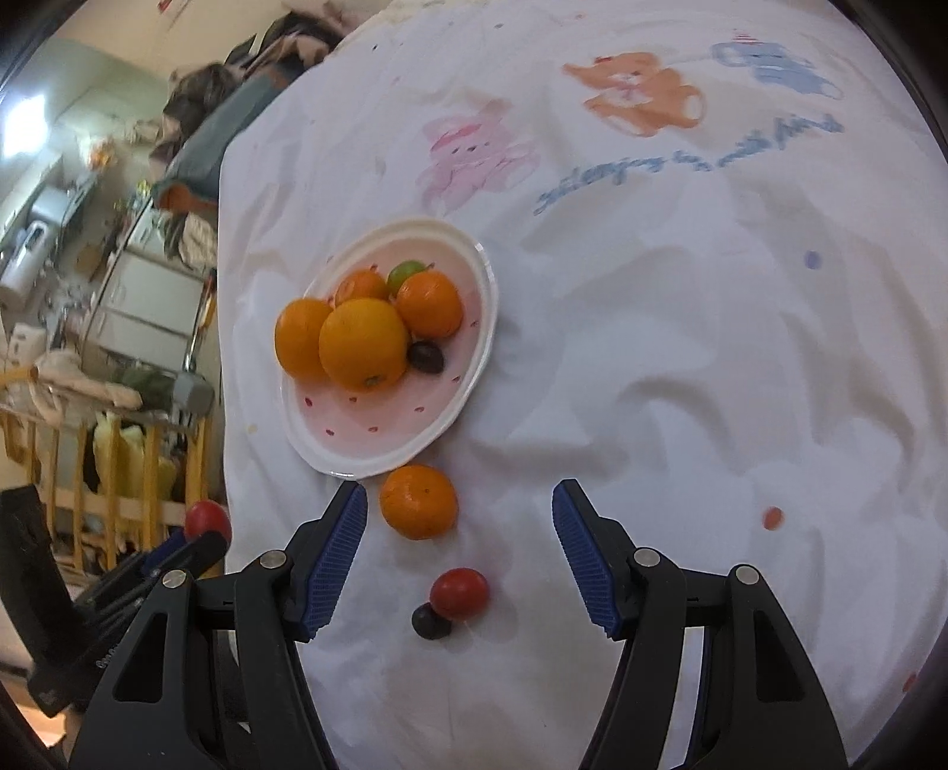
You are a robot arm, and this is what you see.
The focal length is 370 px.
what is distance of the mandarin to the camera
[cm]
18.5
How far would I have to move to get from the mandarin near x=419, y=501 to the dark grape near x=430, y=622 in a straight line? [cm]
7.0
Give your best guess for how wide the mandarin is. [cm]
4.3
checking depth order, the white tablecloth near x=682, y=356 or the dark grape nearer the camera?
white tablecloth
